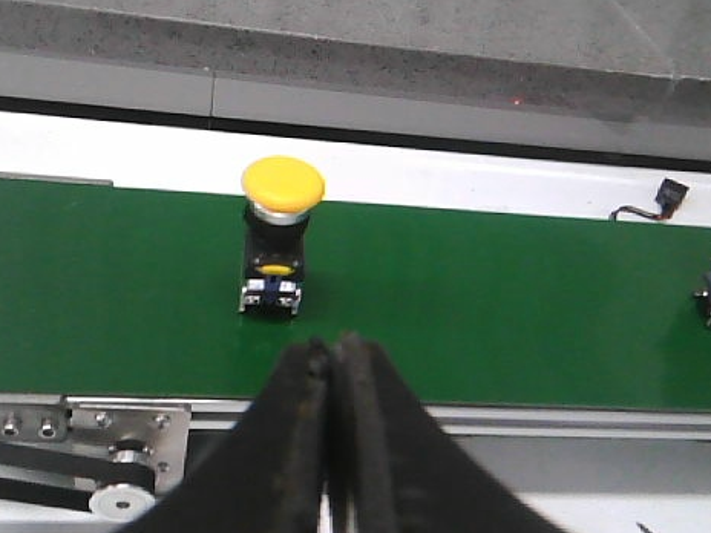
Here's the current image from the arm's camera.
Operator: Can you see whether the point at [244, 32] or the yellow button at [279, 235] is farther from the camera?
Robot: point at [244, 32]
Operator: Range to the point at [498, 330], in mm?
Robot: 398
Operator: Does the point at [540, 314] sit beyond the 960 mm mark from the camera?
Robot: no
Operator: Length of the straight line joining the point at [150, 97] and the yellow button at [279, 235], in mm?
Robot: 301
